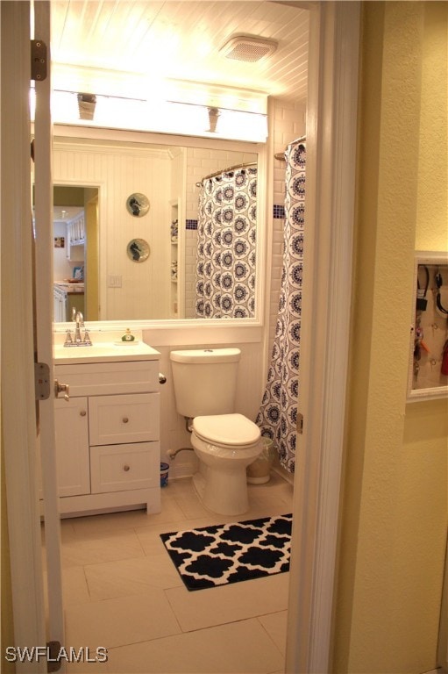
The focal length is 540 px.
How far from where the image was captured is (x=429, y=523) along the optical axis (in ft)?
5.38

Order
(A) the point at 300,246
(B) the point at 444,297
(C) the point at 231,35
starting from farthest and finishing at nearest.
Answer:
1. (A) the point at 300,246
2. (C) the point at 231,35
3. (B) the point at 444,297

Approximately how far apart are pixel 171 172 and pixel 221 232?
477mm

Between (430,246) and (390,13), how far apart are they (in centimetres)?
60

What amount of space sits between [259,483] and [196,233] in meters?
1.59

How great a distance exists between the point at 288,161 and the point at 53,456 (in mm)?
2296

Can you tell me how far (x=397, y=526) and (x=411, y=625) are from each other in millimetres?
354

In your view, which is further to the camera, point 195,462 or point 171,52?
point 195,462

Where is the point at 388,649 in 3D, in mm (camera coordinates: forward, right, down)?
(1636, 497, 942)

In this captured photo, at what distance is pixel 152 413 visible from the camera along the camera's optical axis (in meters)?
2.87

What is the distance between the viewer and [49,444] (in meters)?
1.49

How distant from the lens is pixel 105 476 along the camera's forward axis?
2.81m

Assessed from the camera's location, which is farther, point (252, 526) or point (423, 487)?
point (252, 526)

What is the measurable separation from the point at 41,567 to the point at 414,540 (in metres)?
1.06

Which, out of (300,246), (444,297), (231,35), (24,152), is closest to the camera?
(24,152)

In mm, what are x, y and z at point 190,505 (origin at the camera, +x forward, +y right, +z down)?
(3041, -187, 940)

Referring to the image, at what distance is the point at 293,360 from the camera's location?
3.15 m

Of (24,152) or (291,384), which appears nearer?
(24,152)

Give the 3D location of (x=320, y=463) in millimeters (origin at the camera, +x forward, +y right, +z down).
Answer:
(1493, 265, 348)

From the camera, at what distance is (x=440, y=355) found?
1589mm

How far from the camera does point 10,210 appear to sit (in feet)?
4.13

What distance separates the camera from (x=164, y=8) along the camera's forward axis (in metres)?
2.18

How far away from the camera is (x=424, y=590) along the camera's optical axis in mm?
1677
